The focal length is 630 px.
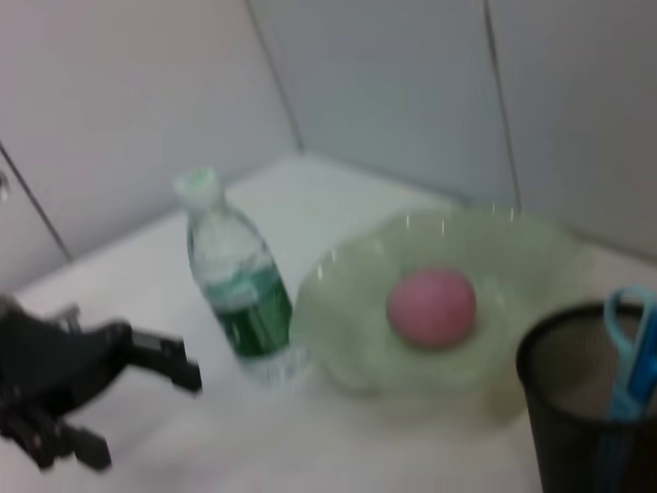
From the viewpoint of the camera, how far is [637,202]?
47.8cm

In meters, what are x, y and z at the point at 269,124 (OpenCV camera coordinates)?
(-0.085, -0.176, 0.904)

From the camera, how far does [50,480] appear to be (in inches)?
19.05

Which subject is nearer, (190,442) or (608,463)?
(608,463)

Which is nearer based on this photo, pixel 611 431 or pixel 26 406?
pixel 611 431

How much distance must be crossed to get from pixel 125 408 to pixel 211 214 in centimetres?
20.4

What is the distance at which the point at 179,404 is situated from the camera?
514 millimetres

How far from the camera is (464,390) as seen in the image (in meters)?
0.435

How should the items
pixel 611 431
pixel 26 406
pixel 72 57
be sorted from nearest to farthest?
pixel 611 431
pixel 26 406
pixel 72 57

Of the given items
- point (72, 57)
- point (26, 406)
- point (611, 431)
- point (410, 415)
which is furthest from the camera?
point (72, 57)

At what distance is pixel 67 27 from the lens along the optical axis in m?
0.747

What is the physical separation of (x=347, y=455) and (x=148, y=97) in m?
0.574

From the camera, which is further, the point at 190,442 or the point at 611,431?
the point at 190,442

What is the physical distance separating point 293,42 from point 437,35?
27.3cm

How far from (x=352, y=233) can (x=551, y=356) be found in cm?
36.5

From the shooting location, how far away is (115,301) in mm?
692

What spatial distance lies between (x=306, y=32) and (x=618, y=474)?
0.606 m

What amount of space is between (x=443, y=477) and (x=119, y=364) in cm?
21.3

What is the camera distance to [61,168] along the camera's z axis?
2.646 ft

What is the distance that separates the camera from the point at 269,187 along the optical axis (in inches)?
33.28

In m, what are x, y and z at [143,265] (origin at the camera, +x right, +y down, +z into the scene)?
(-0.219, 0.022, 0.751)

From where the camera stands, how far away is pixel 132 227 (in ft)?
2.868

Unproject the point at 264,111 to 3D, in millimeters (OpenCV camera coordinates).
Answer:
(-91, -191, 894)
